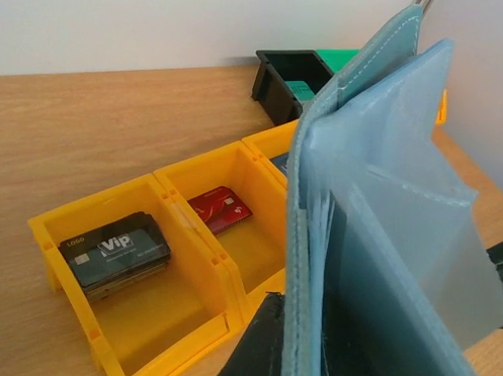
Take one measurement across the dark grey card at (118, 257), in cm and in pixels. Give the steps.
Real size ≈ 6.1 cm
Edge pixels: (102, 226), (130, 279)
Apparent size = √((130 - 102)² + (279 - 226)²) = 60 px
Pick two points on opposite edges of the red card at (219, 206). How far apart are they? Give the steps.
Real size ≈ 5.6 cm
Edge pixels: (207, 191), (234, 225)
Apparent size = √((234 - 207)² + (225 - 191)²) = 43 px
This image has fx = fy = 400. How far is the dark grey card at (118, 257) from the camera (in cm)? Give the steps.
Distance from the camera = focal length · real size / apparent size = 400 · 6.1 / 60 = 40.7 cm
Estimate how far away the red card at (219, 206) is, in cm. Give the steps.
Distance from the camera = focal length · real size / apparent size = 400 · 5.6 / 43 = 52.1 cm
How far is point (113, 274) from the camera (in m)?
0.37
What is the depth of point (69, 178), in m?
0.47
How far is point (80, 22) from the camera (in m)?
0.54
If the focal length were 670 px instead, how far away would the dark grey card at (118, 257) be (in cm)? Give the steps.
Distance from the camera = focal length · real size / apparent size = 670 · 6.1 / 60 = 68.1 cm
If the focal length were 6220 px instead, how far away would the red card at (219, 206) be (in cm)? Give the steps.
Distance from the camera = focal length · real size / apparent size = 6220 · 5.6 / 43 = 810.0 cm
